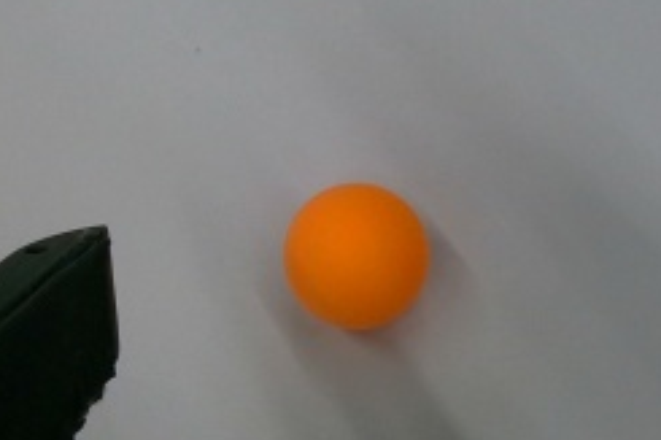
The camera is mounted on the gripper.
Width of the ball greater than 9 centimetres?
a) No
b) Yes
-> a
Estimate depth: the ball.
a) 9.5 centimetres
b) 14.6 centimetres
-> b
